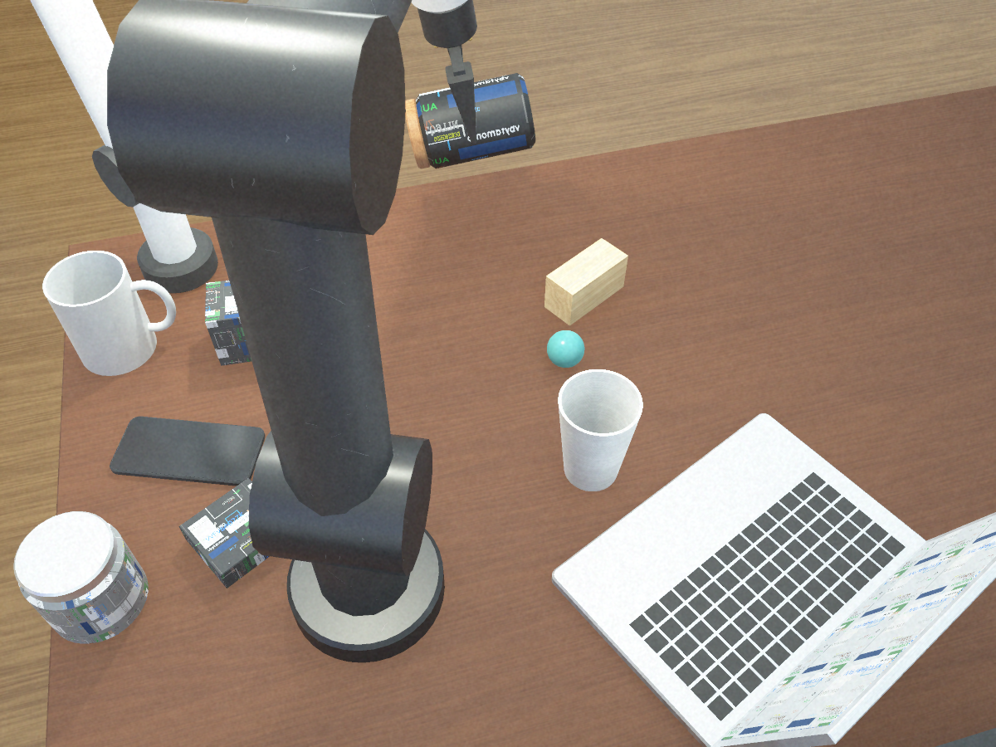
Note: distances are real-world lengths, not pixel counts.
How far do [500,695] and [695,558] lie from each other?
8.94 inches

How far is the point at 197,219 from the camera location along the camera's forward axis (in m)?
2.315

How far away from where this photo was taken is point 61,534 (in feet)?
2.555

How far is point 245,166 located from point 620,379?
51.5 centimetres

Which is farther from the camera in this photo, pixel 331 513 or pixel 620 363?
pixel 620 363

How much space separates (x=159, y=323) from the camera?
1026 millimetres

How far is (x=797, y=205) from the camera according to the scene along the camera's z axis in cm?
120.7

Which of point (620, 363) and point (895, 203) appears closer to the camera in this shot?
point (620, 363)

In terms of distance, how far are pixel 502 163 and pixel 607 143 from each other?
309 millimetres

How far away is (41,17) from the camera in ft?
2.860

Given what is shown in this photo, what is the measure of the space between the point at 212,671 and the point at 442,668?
0.674ft

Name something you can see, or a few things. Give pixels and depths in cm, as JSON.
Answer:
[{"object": "block", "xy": [585, 281], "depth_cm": 104.0}]

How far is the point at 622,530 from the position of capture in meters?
0.876

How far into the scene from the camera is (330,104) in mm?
409

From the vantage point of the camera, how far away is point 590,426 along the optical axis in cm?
92.7

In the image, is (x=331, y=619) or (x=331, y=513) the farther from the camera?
(x=331, y=619)

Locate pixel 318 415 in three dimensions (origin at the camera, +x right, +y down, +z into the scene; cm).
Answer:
(-11.7, 2.7, 58.1)

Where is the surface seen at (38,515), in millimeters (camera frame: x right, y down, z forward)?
(-902, 278, 1756)
